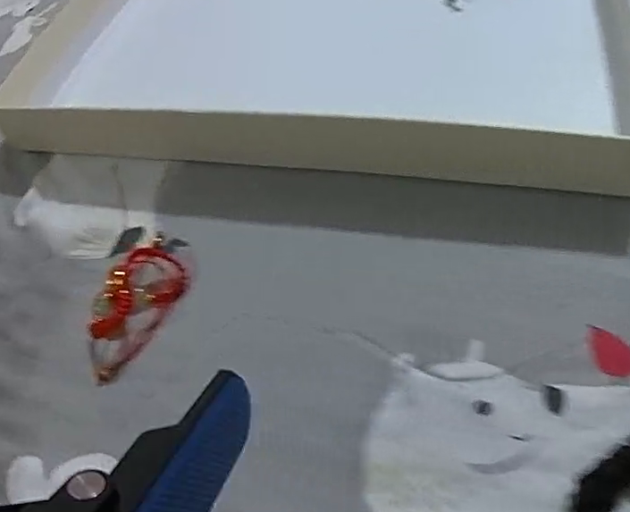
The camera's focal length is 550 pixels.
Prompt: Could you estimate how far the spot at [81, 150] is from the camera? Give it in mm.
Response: 262 millimeters.

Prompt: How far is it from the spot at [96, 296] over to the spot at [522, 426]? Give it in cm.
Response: 17.2 centimeters.

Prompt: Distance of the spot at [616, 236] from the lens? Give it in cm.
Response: 18.8 centimeters.

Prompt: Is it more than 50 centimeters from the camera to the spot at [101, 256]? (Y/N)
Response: N.

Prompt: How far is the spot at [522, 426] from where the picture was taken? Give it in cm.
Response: 16.0 centimeters.

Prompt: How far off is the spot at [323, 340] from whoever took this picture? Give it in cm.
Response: 19.0 centimeters.

